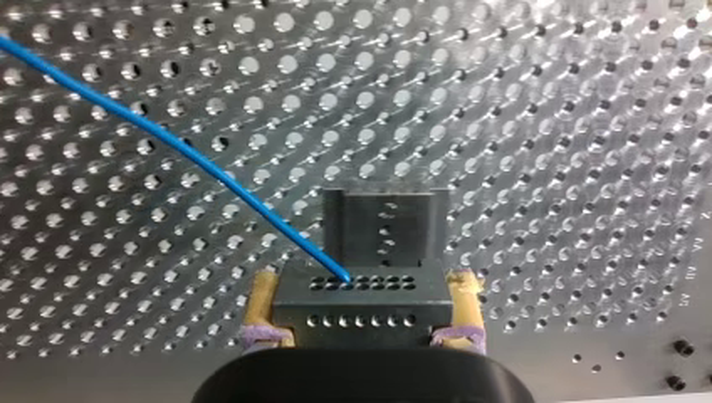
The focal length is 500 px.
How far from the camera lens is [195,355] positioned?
1.066ft

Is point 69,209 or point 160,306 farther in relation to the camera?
point 160,306

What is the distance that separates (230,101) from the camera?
26.6 cm

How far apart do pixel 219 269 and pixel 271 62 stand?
0.125 meters

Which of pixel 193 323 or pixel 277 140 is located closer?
pixel 277 140

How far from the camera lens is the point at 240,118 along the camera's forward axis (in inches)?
10.61

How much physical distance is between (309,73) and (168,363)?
0.673ft

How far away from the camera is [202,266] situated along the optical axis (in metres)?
0.302

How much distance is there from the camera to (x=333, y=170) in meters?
0.284

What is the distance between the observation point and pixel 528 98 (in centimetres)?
27.4

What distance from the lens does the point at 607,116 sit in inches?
11.00

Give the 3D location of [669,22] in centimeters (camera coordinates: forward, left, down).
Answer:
(26.1, -16.1, -10.0)

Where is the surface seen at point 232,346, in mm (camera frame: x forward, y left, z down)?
(324, 80, 84)

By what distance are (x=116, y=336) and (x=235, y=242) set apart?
10.2 cm

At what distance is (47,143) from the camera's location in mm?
271

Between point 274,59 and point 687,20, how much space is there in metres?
0.213

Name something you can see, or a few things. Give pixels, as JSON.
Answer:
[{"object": "dark connector", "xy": [361, 291]}, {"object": "blue cable", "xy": [170, 140]}]
